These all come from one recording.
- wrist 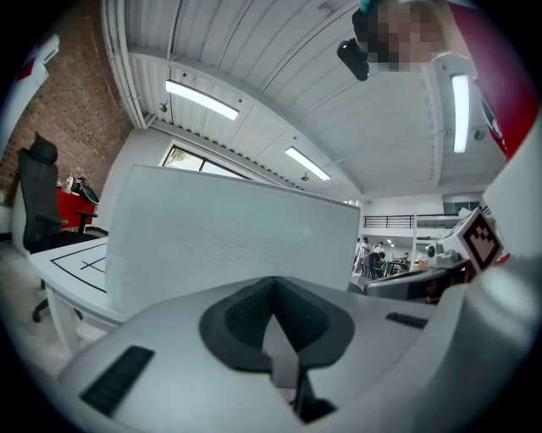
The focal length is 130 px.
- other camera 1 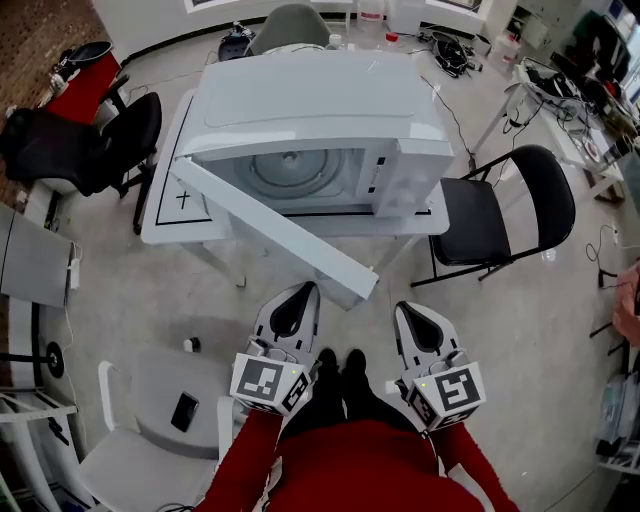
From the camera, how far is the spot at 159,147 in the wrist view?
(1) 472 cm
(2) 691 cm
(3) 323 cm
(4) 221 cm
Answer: (4) 221 cm
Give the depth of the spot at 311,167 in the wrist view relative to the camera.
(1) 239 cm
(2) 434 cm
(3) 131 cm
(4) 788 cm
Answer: (1) 239 cm
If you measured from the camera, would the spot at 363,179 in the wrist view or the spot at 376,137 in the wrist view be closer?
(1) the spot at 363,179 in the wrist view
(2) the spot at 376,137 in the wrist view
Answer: (2) the spot at 376,137 in the wrist view
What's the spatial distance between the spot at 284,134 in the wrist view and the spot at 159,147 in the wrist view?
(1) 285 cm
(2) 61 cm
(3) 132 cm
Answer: (1) 285 cm
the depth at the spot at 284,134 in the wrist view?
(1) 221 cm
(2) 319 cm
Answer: (1) 221 cm
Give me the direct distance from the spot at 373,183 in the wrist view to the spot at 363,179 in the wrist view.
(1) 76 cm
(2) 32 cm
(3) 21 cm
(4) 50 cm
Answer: (2) 32 cm
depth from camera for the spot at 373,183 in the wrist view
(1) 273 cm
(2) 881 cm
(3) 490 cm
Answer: (1) 273 cm
